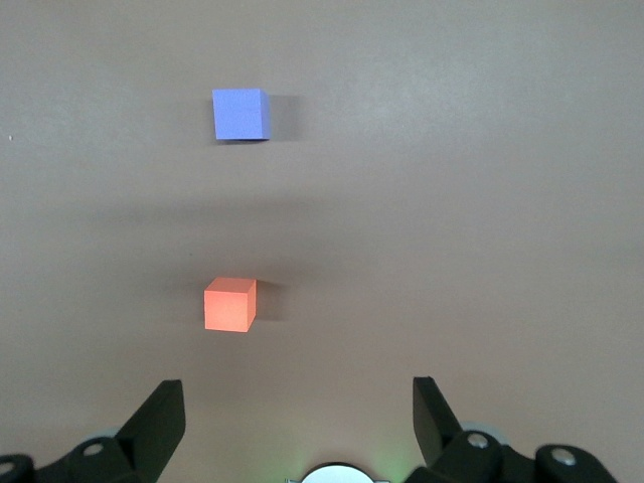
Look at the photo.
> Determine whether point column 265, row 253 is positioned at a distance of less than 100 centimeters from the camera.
yes
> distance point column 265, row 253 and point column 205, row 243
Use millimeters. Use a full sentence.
Measured in 3D, the distance from point column 265, row 253 to point column 205, row 243 is 92 millimeters.
